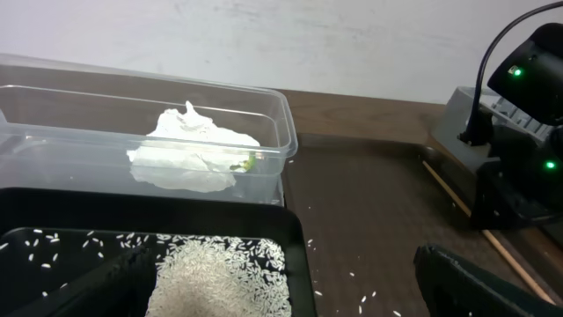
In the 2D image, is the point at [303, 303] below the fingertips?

yes

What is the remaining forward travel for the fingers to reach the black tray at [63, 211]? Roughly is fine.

about 5 in

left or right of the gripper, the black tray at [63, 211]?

left

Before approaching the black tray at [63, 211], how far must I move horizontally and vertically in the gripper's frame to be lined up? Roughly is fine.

8 in left / 3 in down

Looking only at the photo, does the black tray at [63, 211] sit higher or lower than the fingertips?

higher

